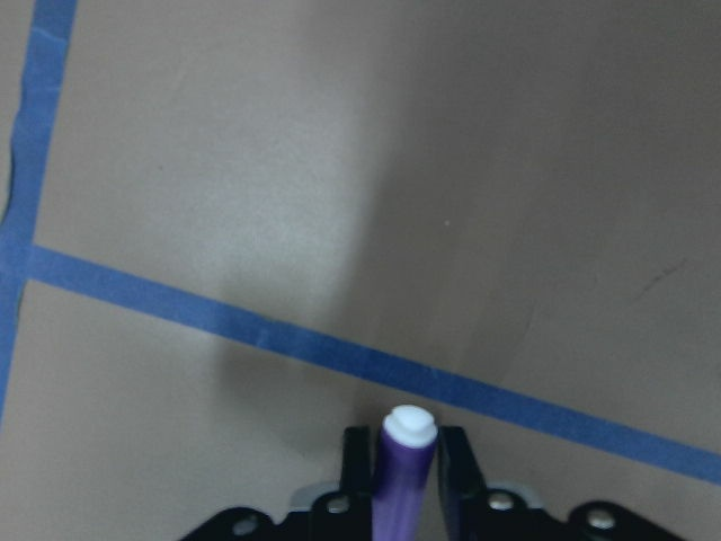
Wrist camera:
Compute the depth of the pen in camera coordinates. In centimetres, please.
14.1 cm
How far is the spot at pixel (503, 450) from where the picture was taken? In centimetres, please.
16.0 cm
